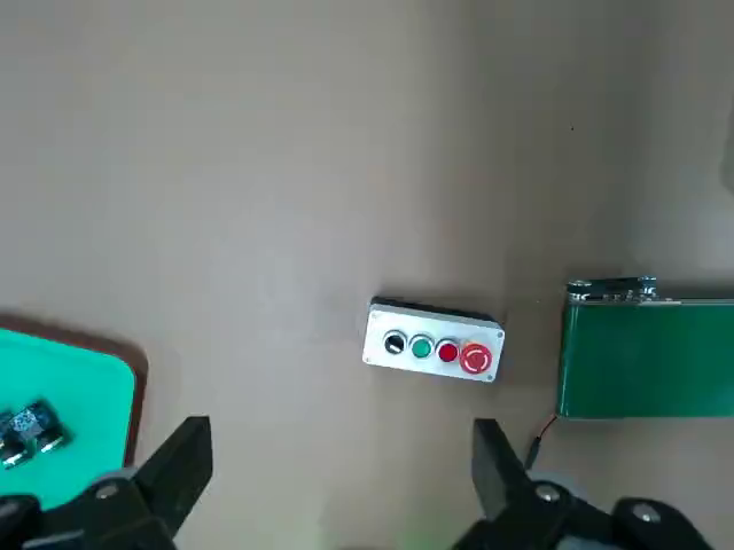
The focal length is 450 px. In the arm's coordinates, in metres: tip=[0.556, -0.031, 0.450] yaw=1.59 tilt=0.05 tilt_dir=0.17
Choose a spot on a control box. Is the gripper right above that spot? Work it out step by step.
Control box: pixel (408, 337)
Spot straight below the gripper: (365, 258)
Gap right in the image ≈ 0.053 m
Gap up in the image ≈ -0.090 m
Image right, in the arm's axes = (cos(yaw), sin(yaw)) = (cos(1.59), sin(1.59)) = (-0.019, 1.000)
Image up, in the arm's axes = (-sin(yaw), cos(yaw)) = (-1.000, -0.019)
Move = gap right * image right + gap up * image up = 0.053 * (-0.019, 1.000) + (-0.090) * (-1.000, -0.019) = (0.089, 0.055) m
Goal = tip + move = (0.556, -0.031) + (0.089, 0.055) = (0.645, 0.024) m
Distance to move = sqrt(0.089^2 + 0.055^2) = 0.105 m
Lined up (within 0.02 m)? 0.105 >= 0.02, so no
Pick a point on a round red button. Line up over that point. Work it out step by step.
Round red button: pixel (475, 355)
Spot straight below the gripper: (365, 258)
Gap right in the image ≈ 0.132 m
Gap up in the image ≈ -0.108 m
Image right, in the arm's axes = (cos(yaw), sin(yaw)) = (cos(1.59), sin(1.59)) = (-0.019, 1.000)
Image up, in the arm's axes = (-sin(yaw), cos(yaw)) = (-1.000, -0.019)
Move = gap right * image right + gap up * image up = 0.132 * (-0.019, 1.000) + (-0.108) * (-1.000, -0.019) = (0.105, 0.134) m
Goal = tip + move = (0.556, -0.031) + (0.105, 0.134) = (0.661, 0.103) m
Distance to move = sqrt(0.105^2 + 0.134^2) = 0.170 m
Lined up before moving (within 0.02 m)? 0.170 >= 0.02, so no
